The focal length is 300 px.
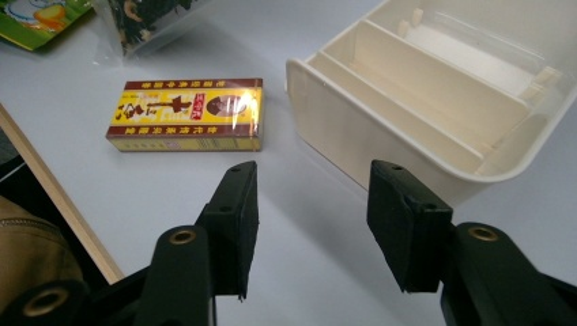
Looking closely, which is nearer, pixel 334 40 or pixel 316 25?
pixel 334 40

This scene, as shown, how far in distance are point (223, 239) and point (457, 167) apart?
0.499 feet

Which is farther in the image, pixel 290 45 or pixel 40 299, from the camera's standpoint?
pixel 290 45

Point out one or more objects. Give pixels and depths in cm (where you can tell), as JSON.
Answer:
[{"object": "cream tray", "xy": [400, 129]}, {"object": "small yellow box", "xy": [187, 113], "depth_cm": 23.4}]

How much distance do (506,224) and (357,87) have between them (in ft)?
0.467

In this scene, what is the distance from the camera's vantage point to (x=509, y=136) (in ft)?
0.610

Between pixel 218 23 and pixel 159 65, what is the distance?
0.081 m

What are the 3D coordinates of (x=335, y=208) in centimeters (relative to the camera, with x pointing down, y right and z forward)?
(3.3, 3.4, 21.4)

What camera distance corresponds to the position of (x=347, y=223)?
209 mm

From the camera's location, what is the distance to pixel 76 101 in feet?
0.912

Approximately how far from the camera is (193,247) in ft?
0.213

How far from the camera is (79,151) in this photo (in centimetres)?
25.0

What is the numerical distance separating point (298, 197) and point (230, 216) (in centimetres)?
15.0

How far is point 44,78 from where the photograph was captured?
0.964ft

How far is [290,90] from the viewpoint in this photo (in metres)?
0.190

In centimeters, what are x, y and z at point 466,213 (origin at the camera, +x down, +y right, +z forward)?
(3.7, 12.7, 21.0)

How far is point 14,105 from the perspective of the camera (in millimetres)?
279

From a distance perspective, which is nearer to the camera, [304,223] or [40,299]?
[40,299]
